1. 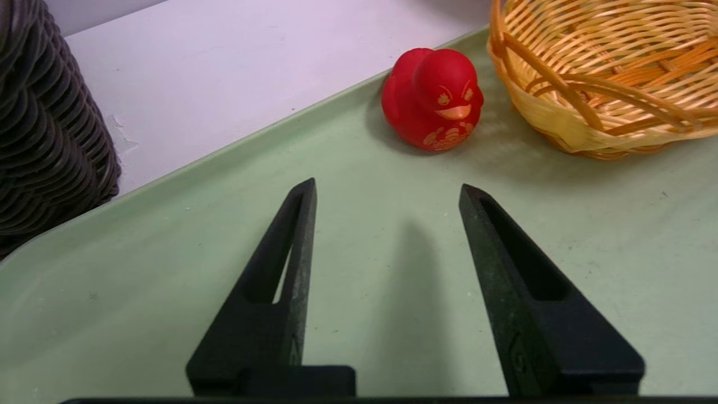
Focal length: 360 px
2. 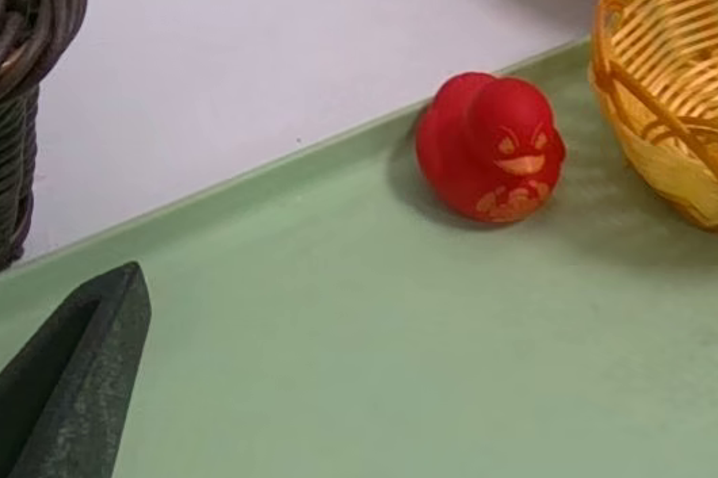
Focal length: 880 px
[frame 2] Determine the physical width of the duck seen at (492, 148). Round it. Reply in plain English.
About 2 inches across.
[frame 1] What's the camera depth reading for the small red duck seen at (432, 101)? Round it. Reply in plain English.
Roughly 6 inches from the viewpoint.
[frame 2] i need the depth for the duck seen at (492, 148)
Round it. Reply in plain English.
The camera is 10 inches from the duck seen at (492, 148).
